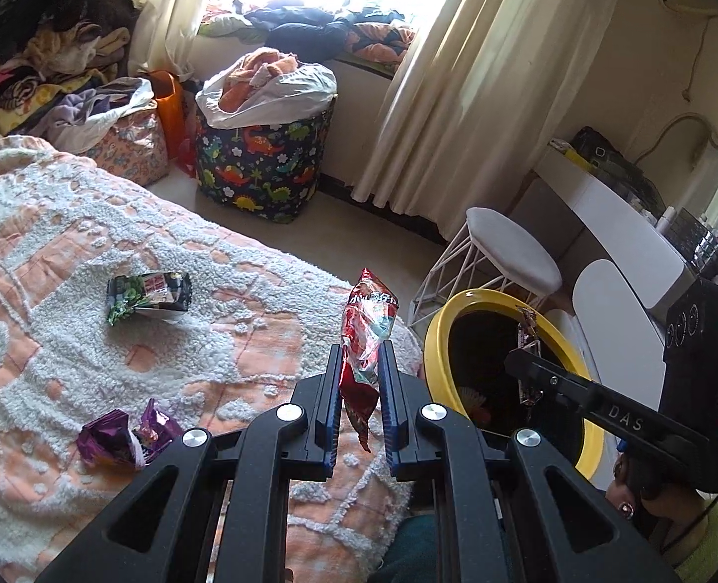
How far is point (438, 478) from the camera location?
6.7cm

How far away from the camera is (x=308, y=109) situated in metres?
0.864

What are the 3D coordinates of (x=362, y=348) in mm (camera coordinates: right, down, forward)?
(2, 23, 122)

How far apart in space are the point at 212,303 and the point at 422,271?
1155 millimetres

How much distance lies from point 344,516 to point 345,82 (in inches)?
54.91

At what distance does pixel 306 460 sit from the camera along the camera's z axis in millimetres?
65

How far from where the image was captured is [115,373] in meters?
0.157

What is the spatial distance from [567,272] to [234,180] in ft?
5.047

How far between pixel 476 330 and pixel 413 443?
343 millimetres

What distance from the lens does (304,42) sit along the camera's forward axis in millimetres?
944

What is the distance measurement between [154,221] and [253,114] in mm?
742

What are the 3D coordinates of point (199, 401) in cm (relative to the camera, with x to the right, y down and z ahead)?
(-10.7, 7.5, 17.7)

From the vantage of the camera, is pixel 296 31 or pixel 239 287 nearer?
pixel 239 287

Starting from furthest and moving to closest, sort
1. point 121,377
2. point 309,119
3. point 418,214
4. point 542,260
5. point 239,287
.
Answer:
point 418,214, point 309,119, point 542,260, point 239,287, point 121,377

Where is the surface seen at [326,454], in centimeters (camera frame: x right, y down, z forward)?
(-0.8, 4.2, 7.0)

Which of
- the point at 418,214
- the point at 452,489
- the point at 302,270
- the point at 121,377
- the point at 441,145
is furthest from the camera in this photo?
the point at 418,214

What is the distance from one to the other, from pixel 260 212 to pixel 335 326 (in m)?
0.980

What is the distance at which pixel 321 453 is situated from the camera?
6.8 cm

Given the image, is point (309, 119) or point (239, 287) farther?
point (309, 119)

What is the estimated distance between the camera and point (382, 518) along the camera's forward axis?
0.180 m

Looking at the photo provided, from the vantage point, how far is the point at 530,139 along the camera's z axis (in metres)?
1.000

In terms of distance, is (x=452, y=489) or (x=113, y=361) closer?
(x=452, y=489)

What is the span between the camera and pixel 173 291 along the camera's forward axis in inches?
8.09
